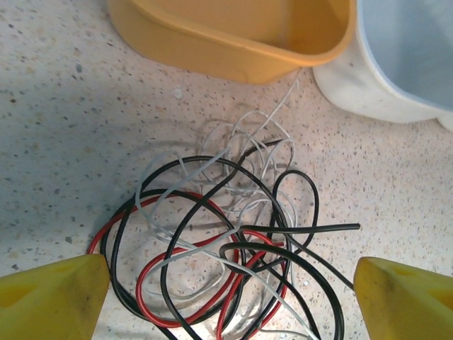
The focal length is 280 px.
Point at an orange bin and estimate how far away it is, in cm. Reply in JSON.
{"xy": [253, 42], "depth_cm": 14.6}
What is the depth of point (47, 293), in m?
0.067
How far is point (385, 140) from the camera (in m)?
0.274
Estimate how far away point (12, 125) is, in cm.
15.5
